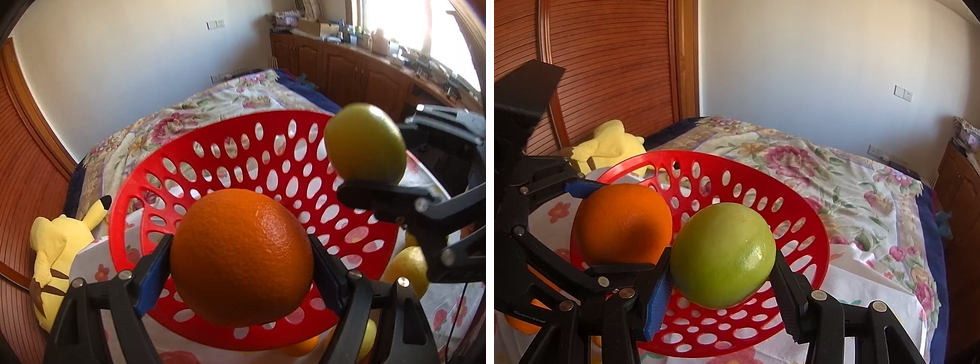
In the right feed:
Prompt: How far into the scene is the red basket at 811,233, counting from the camera?
a) 333 mm
b) 188 mm
Response: b) 188 mm

Prompt: How far into the scene is the slatted wooden wardrobe door at 605,52, counting from the camera?
a) 657 mm
b) 332 mm
Response: a) 657 mm

Prompt: How far into the scene is the bed at 815,174, counting from the camera?
a) 1673 mm
b) 911 mm
Response: b) 911 mm

Prompt: How far into the scene is the green fruit at 723,254, counting from the camera?
a) 55 mm
b) 83 mm
Response: b) 83 mm

Prompt: distance from the red basket at 811,233 to the bed at 815,174?
a) 811 mm
b) 418 mm
Response: a) 811 mm

Prompt: gripper aperture needed for the green fruit at 723,254?
a) 51 mm
b) 95 mm
Response: a) 51 mm

